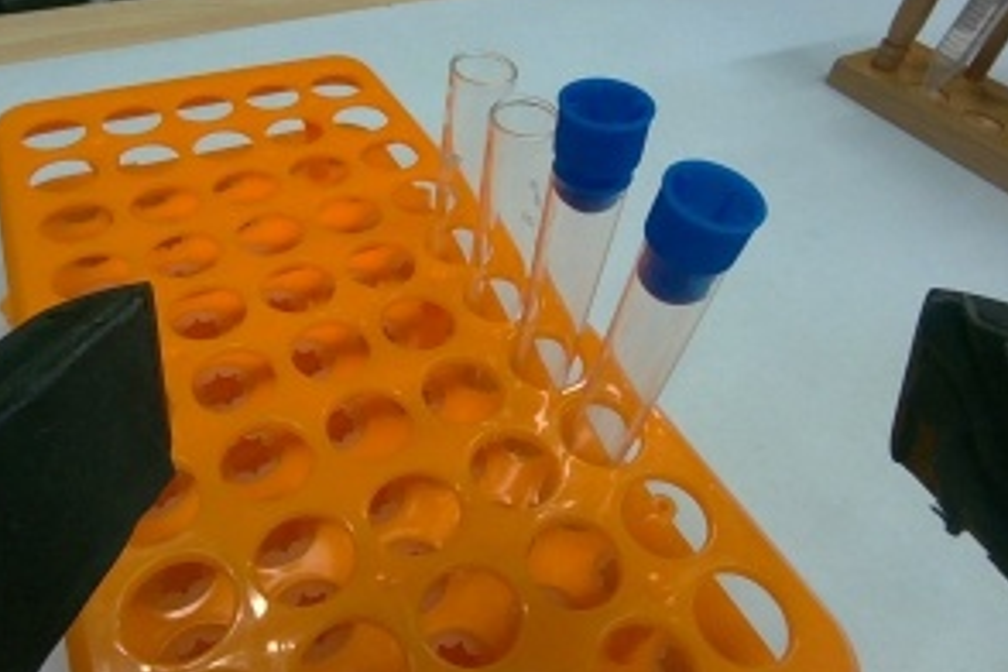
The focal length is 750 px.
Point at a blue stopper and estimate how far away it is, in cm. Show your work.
Pixel: (608, 108)
Edges: (594, 212), (609, 79)
Apparent span = √((609 - 594)² + (212 - 79)²) = 134 px
True span ≈ 2.3 cm
Distance = focal length × true span / apparent span = 750 × 2.3 / 134 = 12.9 cm
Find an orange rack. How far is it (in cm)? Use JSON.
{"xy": [392, 546], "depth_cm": 14.2}
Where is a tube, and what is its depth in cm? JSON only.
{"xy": [708, 207], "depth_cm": 11.4}
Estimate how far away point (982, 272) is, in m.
0.295
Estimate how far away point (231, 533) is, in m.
0.139
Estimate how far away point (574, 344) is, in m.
0.167
